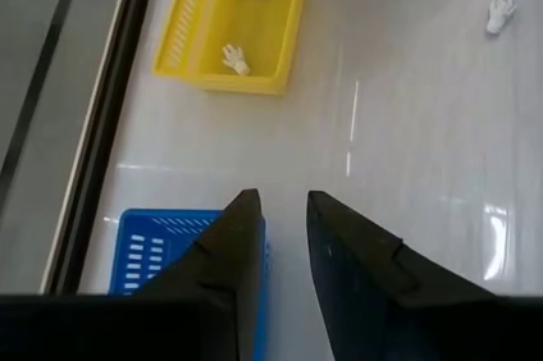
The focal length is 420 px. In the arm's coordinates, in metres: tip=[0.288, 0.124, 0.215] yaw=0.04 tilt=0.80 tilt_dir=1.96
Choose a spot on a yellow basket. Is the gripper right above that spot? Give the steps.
Yellow basket: at (219, 17)
Where the gripper would land: (362, 269)
Error right in the image ≈ -0.109 m
Error up in the image ≈ 0.238 m
Image right, in the arm's axes = (cos(yaw), sin(yaw)) = (cos(0.04), sin(0.04)) = (0.999, 0.040)
Image up, in the arm's axes = (-sin(yaw), cos(yaw)) = (-0.040, 0.999)
Move = error right * image right + error up * image up = -0.109 * (0.999, 0.040) + 0.238 * (-0.040, 0.999) = (-0.118, 0.233) m
Goal = tip + move = (0.288, 0.124) + (-0.118, 0.233) = (0.170, 0.357) m
Distance to move = sqrt((-0.118)^2 + 0.233^2) = 0.261 m
Lined up (within 0.02 m)? 0.261 >= 0.02, so no
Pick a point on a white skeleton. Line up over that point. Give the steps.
White skeleton: at (501, 8)
Where the gripper would land: (362, 269)
Error right in the image ≈ 0.127 m
Error up in the image ≈ 0.188 m
Image right, in the arm's axes = (cos(yaw), sin(yaw)) = (cos(0.04), sin(0.04)) = (0.999, 0.040)
Image up, in the arm's axes = (-sin(yaw), cos(yaw)) = (-0.040, 0.999)
Move = error right * image right + error up * image up = 0.127 * (0.999, 0.040) + 0.188 * (-0.040, 0.999) = (0.119, 0.193) m
Goal = tip + move = (0.288, 0.124) + (0.119, 0.193) = (0.407, 0.317) m
Distance to move = sqrt(0.119^2 + 0.193^2) = 0.227 m
Lined up before the move (within 0.02 m)? 0.227 >= 0.02, so no
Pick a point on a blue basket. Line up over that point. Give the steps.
Blue basket: at (159, 233)
Where the gripper would land: (362, 269)
Error right in the image ≈ -0.156 m
Error up in the image ≈ 0.031 m
Image right, in the arm's axes = (cos(yaw), sin(yaw)) = (cos(0.04), sin(0.04)) = (0.999, 0.040)
Image up, in the arm's axes = (-sin(yaw), cos(yaw)) = (-0.040, 0.999)
Move = error right * image right + error up * image up = -0.156 * (0.999, 0.040) + 0.031 * (-0.040, 0.999) = (-0.157, 0.025) m
Goal = tip + move = (0.288, 0.124) + (-0.157, 0.025) = (0.131, 0.149) m
Distance to move = sqrt((-0.157)^2 + 0.025^2) = 0.159 m
Lined up before the move (within 0.02 m)? 0.159 >= 0.02, so no
